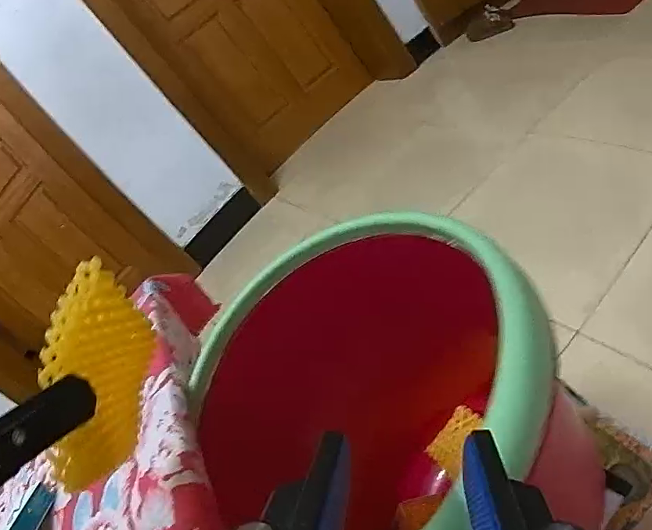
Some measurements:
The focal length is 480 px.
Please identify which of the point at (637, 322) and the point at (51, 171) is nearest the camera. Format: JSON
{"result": "point at (637, 322)"}
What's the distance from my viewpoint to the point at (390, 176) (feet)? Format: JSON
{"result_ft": 4.9}
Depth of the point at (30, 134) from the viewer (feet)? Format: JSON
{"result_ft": 5.4}
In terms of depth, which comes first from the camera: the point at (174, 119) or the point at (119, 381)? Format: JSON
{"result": "point at (119, 381)"}
